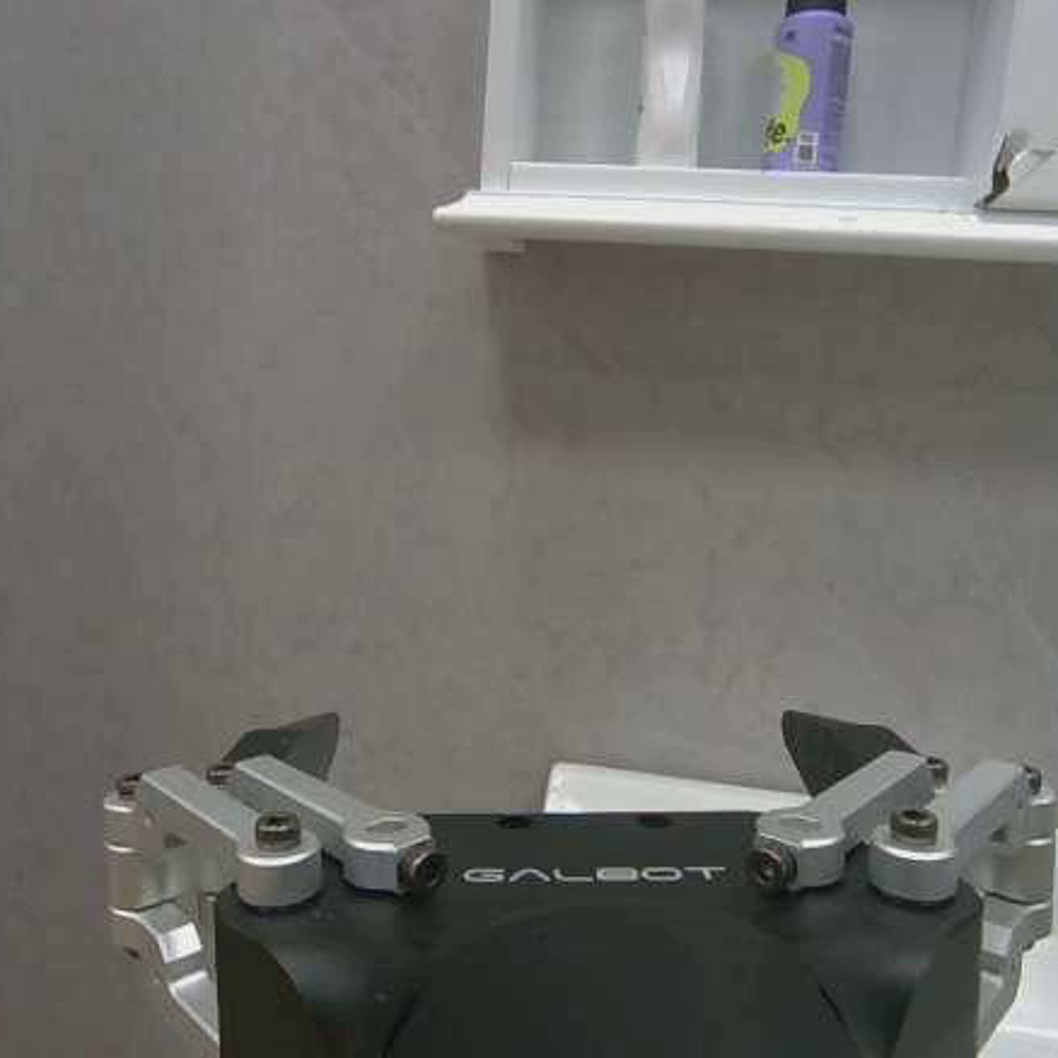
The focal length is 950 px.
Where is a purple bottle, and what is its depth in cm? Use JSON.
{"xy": [800, 66], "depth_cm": 53.9}
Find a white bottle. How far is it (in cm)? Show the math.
Pixel: (677, 44)
Edges: (640, 44), (703, 47)
Span in the image = √((703 - 640)² + (47 - 44)²) = 63 px
Real span ≈ 3.7 cm
Depth = focal length × real span / span in the image = 950 × 3.7 / 63 = 55.8 cm
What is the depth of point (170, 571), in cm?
73.0
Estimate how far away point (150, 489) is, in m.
0.722
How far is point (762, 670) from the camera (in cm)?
66.0
